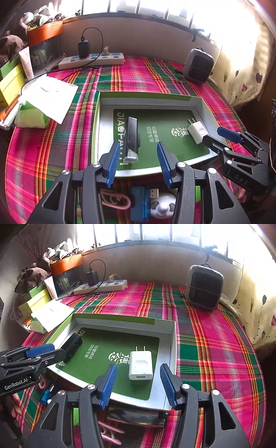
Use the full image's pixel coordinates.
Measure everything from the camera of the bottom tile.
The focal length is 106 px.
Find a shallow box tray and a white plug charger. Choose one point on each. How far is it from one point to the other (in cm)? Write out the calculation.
Shallow box tray: at (120, 319), depth ≈ 21.1 cm
White plug charger: at (140, 367), depth ≈ 14.3 cm
Difference in the image plane ≈ 8.7 cm
Depth difference = 21.1 − 14.3 = 6.8 cm
Straight-line distance = √(difference in the image plane² + depth difference²) = √(8.7² + 6.8²) = 11.0 cm
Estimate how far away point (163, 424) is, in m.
0.098
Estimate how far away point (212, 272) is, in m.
0.199
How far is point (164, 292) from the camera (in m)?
0.369
